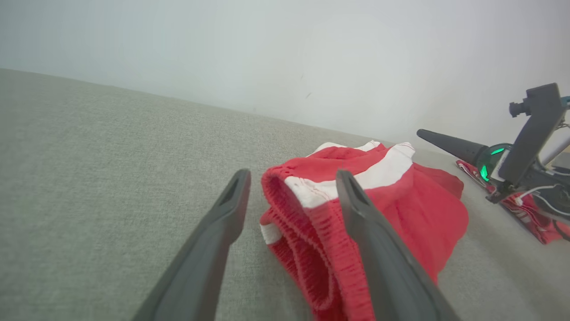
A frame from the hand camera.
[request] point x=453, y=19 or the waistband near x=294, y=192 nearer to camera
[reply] the waistband near x=294, y=192
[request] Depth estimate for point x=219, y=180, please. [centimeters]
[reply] 19.1 centimeters
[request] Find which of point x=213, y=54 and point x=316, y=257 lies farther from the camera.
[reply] point x=213, y=54
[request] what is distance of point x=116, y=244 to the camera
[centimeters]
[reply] 12.7 centimeters
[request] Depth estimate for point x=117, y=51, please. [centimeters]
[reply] 39.0 centimeters
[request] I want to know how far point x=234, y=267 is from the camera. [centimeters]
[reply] 14.0 centimeters
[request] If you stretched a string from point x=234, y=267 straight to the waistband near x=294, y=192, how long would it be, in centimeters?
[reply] 6.7 centimeters
